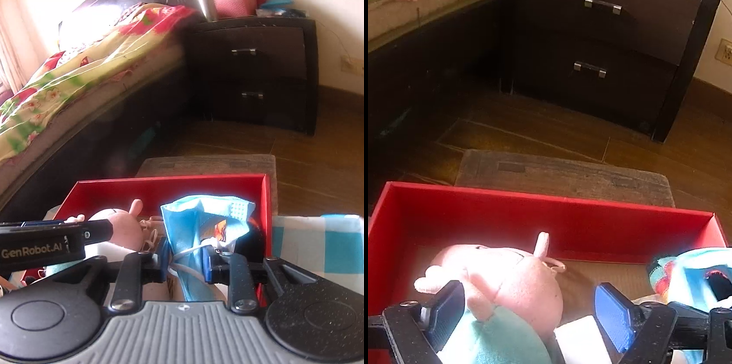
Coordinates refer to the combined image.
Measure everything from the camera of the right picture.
Depth-wise, the dark nightstand at pixel (602, 38) or the point at (717, 324): which comes first? Tell me briefly.
Answer:
That would be the point at (717, 324).
What's the depth of the point at (629, 11) in this frame? Tell me briefly.
Answer:
Looks like 713 millimeters.
Give the range difference of the point at (570, 26) relative to the point at (442, 211). Tell me briefly.
Answer:
About 546 millimeters.
How far back from the lens is the point at (615, 222)? Tell me briefly.
Answer:
Roughly 263 millimeters from the viewpoint.
How far does the point at (667, 250) lie from the point of view of this shot? Tell me briefly.
Answer:
That's 287 millimeters.
Tell me the distance from the camera to the point at (536, 313). Tell me briefly.
Answer:
The point at (536, 313) sits about 182 millimeters away.
